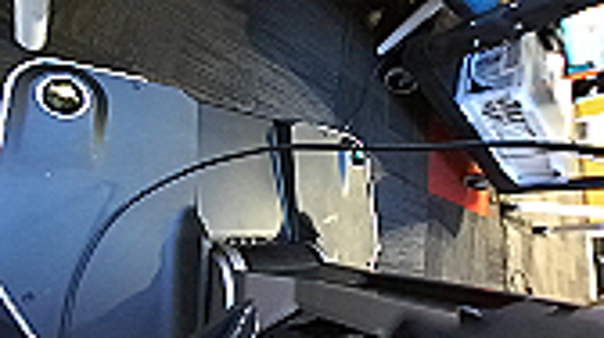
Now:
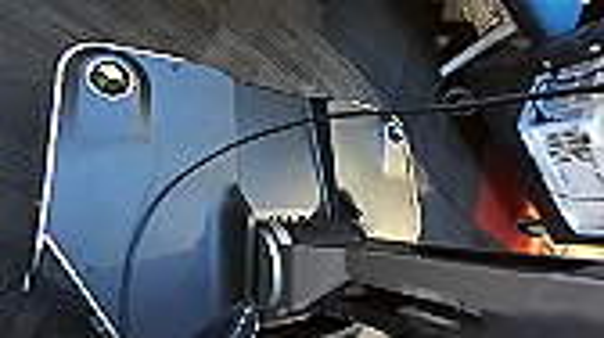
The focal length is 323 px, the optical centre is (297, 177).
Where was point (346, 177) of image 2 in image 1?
[307, 200]
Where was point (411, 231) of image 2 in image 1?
[368, 254]
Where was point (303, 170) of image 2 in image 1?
[264, 192]
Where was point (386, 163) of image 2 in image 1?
[347, 185]
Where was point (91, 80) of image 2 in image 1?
[42, 98]
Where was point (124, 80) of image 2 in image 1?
[77, 99]
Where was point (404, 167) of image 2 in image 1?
[365, 188]
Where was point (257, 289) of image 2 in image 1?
[209, 314]
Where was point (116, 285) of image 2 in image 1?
[57, 313]
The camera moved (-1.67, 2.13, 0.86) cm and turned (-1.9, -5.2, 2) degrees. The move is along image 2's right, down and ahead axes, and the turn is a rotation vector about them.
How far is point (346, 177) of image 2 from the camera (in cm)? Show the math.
Same point in image 1: (307, 200)
Lens distortion: small
Without the rotation = (307, 200) rotated by (1.9, 5.2, -2) degrees = (337, 188)
Disparity in y = 188 - 177 = 11 px
Pixels from centre = 188 - 177 = 11 px
Depth = (focal length * move down - pixels from centre * move ahead) / disparity = (323 * 2.13 - 11 * 0.86) / 11 = (687.99 - 9.46) / 11 = 678.53 / 11 = 61.7 cm
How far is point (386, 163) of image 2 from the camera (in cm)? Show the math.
Same point in image 1: (347, 185)
Lens distortion: small
Without the rotation = (347, 185) rotated by (1.9, 5.2, -2) degrees = (378, 172)
Disparity in y = 172 - 163 = 9 px, too small to triangulate
Depth by eye ~ 70.2 cm
